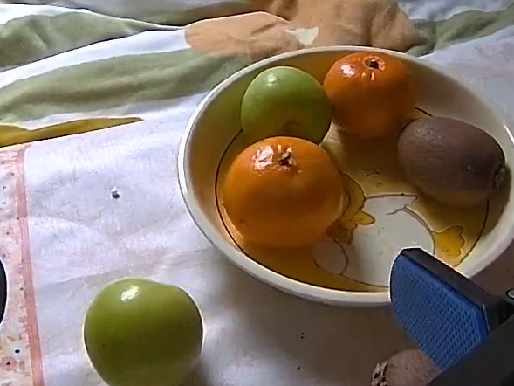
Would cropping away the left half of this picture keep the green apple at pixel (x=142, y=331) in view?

No.

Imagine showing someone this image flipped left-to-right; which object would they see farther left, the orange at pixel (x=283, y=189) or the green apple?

The orange.

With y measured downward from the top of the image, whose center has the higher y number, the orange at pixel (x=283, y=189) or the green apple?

The green apple.

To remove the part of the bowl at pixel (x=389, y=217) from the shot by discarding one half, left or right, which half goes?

Right.

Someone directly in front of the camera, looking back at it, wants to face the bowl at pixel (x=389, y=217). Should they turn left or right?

Left.

